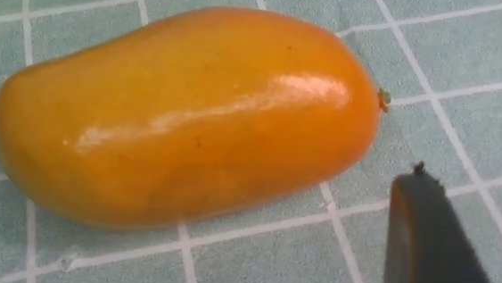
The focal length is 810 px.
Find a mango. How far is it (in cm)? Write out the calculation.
Position in the image: (166, 128)
Opposite edges: (6, 173), (363, 66)
Span in pixels = √((363 - 6)² + (173 - 66)²) = 373 px
Actual span ≈ 11.2 cm
Distance from the camera = focal length · actual span / span in pixels = 810 · 11.2 / 373 = 24.3 cm
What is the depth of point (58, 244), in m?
0.254
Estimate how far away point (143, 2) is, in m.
0.338
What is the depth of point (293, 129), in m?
0.231
